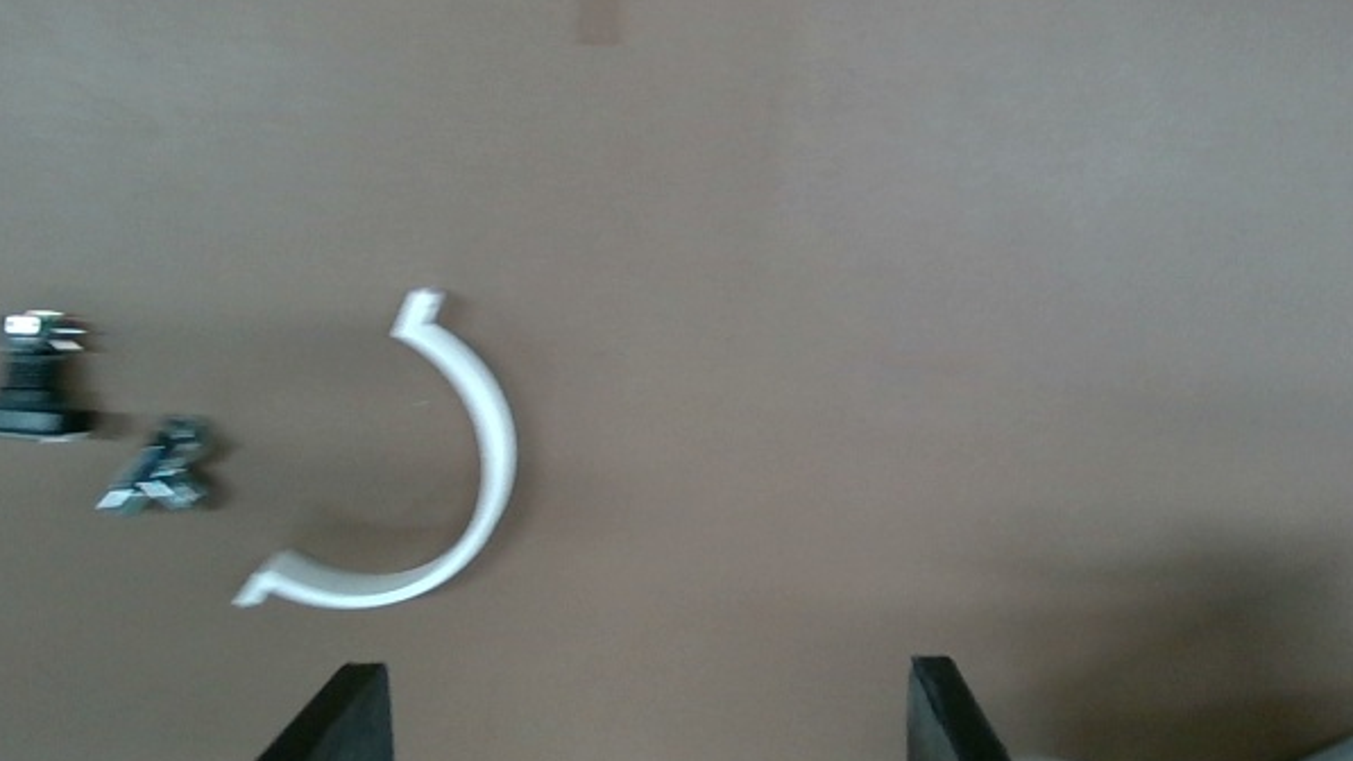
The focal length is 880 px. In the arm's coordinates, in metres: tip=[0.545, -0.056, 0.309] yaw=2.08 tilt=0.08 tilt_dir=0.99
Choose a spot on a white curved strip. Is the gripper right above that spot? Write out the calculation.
White curved strip: at (298, 576)
Where the gripper would land: (670, 373)
Error right in the image ~ -0.202 m
Error up in the image ~ -0.103 m
Image right, in the arm's axes = (cos(yaw), sin(yaw)) = (cos(2.08), sin(2.08)) = (-0.487, 0.873)
Image up, in the arm's axes = (-sin(yaw), cos(yaw)) = (-0.873, -0.487)
Move = error right * image right + error up * image up = -0.202 * (-0.487, 0.873) + (-0.103) * (-0.873, -0.487) = (0.188, -0.126) m
New position = tip + move = (0.545, -0.056) + (0.188, -0.126) = (0.733, -0.182) m
Distance to move = sqrt(0.188**2 + (-0.126)**2) = 0.226 m
Lined up (within 0.02 m)? 0.226 >= 0.02, so no
